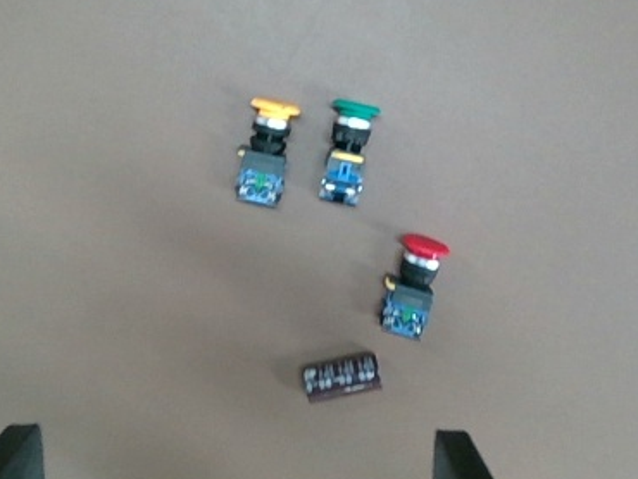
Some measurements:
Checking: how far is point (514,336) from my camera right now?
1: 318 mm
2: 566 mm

2

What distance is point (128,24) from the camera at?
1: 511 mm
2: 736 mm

1

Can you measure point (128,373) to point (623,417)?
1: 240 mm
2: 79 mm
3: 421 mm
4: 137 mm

3

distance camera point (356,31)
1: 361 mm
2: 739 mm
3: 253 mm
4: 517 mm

4

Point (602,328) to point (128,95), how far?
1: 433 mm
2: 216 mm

1

